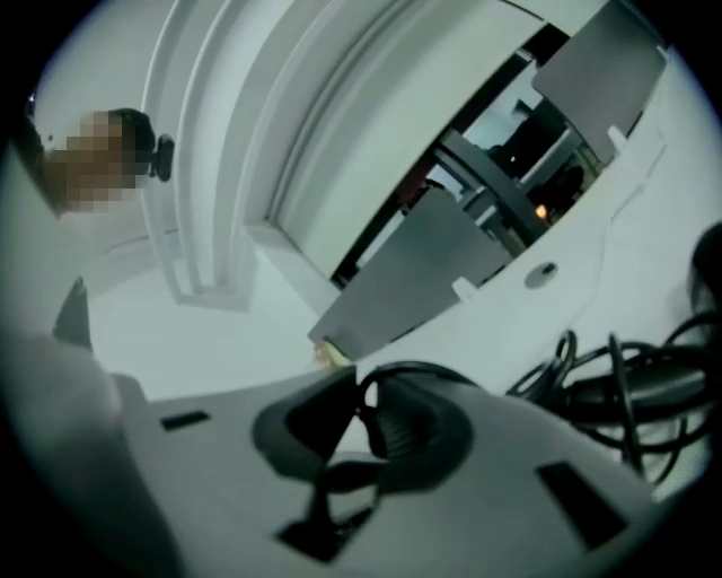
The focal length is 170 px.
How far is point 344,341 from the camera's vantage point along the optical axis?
2.240 ft

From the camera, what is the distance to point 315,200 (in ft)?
2.729

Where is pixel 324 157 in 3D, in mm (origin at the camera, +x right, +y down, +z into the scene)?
(-200, -632, 709)

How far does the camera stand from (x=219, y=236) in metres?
1.004

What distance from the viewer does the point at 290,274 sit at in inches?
35.55

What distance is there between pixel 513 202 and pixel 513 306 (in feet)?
1.617

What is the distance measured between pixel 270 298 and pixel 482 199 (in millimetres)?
1281

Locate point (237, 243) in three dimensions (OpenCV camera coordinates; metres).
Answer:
(-0.918, -0.307, 1.038)

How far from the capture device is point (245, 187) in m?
0.767

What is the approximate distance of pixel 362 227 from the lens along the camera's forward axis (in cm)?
76.9

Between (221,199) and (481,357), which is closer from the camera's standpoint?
(481,357)

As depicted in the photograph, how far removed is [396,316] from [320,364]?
1.241ft

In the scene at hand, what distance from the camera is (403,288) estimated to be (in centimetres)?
46.1

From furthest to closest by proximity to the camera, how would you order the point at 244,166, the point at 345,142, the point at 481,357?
the point at 244,166, the point at 345,142, the point at 481,357

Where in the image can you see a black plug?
(641, 390)

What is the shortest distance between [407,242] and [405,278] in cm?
9.7

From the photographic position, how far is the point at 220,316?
47.87 inches

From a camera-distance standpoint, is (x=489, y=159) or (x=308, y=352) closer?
(x=489, y=159)
